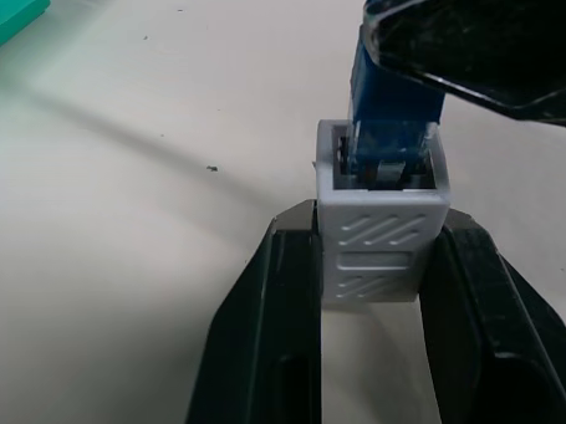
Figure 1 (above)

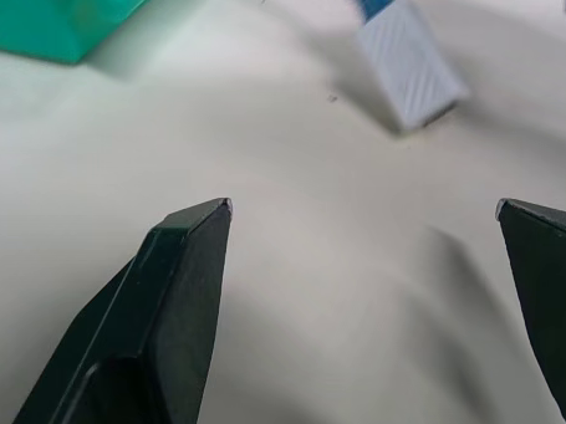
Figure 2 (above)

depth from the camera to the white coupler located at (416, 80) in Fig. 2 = 14 centimeters
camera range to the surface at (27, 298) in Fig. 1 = 10 centimeters
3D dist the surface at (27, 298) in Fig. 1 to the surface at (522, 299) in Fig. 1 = 9 centimeters
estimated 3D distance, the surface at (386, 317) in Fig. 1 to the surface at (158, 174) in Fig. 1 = 7 centimeters
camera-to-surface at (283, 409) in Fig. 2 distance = 9 centimeters
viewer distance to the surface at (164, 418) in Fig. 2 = 7 centimeters
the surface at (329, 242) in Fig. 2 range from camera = 11 centimeters
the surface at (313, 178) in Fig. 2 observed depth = 13 centimeters
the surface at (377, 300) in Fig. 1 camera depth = 10 centimeters
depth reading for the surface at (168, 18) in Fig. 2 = 19 centimeters
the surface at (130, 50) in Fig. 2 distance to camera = 17 centimeters
